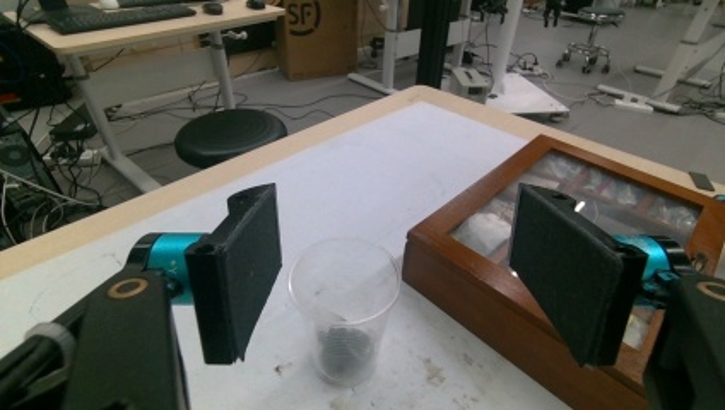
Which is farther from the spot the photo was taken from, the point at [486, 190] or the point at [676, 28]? The point at [676, 28].
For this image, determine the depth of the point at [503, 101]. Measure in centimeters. Approx. 219 cm.
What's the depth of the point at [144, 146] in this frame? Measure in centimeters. Approx. 183 cm.
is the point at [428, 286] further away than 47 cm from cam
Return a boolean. False
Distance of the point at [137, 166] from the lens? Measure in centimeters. Approx. 157 cm.
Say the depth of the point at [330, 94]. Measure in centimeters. Approx. 239 cm.
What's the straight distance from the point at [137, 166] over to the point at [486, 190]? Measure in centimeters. Approx. 162 cm.
